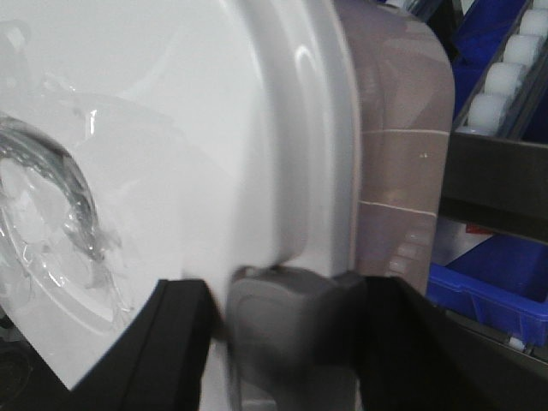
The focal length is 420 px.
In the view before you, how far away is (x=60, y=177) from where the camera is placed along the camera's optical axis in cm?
14.4

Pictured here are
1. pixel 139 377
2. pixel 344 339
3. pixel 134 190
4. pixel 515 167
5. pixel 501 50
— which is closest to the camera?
pixel 139 377

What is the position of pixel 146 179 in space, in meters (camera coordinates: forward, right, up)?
(0.114, -0.034, 0.003)

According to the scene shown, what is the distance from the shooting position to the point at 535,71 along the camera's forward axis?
32.8 centimetres

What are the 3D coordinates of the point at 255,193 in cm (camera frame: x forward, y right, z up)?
(9.3, -0.4, 0.0)

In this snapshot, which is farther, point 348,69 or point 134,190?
point 134,190

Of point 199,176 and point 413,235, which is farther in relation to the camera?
point 413,235

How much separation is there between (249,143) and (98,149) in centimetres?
5.8

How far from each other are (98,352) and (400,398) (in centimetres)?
16.5

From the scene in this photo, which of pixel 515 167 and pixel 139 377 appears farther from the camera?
pixel 515 167

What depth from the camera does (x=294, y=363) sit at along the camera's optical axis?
9.2 cm

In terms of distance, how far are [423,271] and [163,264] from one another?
0.089 metres

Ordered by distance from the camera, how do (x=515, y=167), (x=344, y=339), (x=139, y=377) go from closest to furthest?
(x=139, y=377), (x=344, y=339), (x=515, y=167)

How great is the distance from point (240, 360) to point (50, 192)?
0.096m

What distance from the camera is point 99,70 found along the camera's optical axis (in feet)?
0.366

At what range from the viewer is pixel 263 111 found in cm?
8.5

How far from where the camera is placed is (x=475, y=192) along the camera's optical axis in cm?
29.6

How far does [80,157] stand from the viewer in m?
0.133

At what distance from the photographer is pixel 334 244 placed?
3.67 inches

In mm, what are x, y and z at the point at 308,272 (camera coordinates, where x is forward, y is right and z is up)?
(94, 8, -18)

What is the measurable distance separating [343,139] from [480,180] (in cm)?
23.6

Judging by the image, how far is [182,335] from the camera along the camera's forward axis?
0.084m

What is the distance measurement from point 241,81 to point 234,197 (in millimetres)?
26
